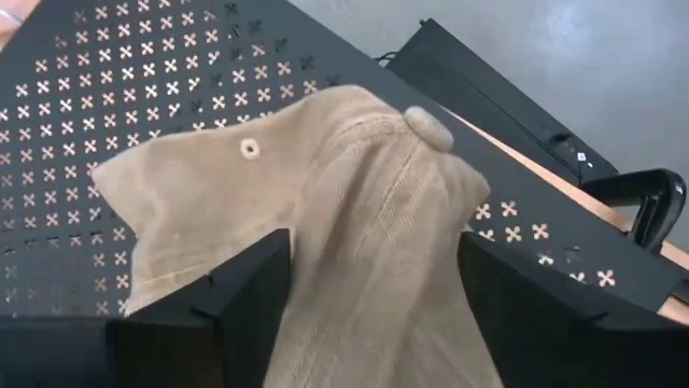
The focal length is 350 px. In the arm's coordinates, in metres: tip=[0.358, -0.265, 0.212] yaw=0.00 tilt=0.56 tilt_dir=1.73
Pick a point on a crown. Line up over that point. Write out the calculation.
Crown: pixel (366, 216)
Spot straight below the gripper: (377, 253)
Error right in the image ~ -0.003 m
Error up in the image ~ 0.012 m
Image right, in the arm's axes = (cos(yaw), sin(yaw)) = (cos(0.00), sin(0.00)) = (1.000, 0.000)
Image up, in the arm's axes = (-sin(yaw), cos(yaw)) = (0.000, 1.000)
Move = error right * image right + error up * image up = -0.003 * (1.000, 0.000) + 0.012 * (0.000, 1.000) = (-0.003, 0.012) m
New position = tip + move = (0.358, -0.265) + (-0.003, 0.012) = (0.355, -0.253) m
Length of the move = sqrt((-0.003)**2 + 0.012**2) = 0.012 m
Lined up already (within 0.02 m)? 0.012 < 0.02, so yes
